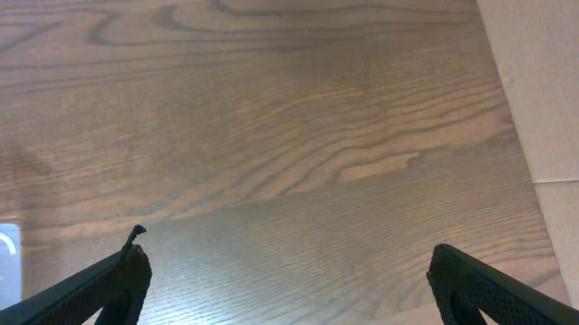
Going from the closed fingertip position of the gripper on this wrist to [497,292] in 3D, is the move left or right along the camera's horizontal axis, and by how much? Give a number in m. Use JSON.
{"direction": "right", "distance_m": 0.048}

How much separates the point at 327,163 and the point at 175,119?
0.208 metres

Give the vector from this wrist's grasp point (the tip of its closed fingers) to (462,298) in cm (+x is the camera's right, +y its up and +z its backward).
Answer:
(4.9, -0.3, 1.5)

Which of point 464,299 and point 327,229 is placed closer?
point 464,299

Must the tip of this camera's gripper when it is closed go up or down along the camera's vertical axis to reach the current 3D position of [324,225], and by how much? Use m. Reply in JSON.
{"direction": "down", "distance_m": 0.049}

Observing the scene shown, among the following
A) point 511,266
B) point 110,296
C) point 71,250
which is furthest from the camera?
point 511,266

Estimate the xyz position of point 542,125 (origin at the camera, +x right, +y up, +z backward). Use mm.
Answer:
(337, 46, -383)

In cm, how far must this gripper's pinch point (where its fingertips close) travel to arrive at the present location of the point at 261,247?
28.9

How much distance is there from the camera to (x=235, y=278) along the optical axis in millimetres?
365

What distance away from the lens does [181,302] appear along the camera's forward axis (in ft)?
1.170

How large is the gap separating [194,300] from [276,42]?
353 mm

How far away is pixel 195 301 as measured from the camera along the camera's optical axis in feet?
1.175

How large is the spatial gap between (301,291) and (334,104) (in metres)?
0.249

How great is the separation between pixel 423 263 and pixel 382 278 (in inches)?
2.37

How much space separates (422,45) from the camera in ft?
1.390

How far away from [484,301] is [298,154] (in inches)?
12.77

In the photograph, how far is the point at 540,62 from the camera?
0.369 meters

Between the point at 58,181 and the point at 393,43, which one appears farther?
the point at 393,43

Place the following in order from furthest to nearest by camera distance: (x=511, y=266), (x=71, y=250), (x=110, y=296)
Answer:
(x=511, y=266) > (x=71, y=250) > (x=110, y=296)

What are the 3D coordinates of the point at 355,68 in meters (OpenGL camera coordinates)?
(0.097, 0.131, -0.411)

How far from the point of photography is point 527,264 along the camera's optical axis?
395 millimetres

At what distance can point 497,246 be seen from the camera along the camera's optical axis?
1.296 ft

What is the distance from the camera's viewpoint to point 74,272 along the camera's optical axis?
352 millimetres

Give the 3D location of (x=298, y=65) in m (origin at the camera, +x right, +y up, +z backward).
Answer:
(0.015, 0.132, -0.406)

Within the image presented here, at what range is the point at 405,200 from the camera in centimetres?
39.3

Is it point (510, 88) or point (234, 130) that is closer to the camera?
point (234, 130)

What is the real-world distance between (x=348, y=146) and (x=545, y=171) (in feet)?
0.877
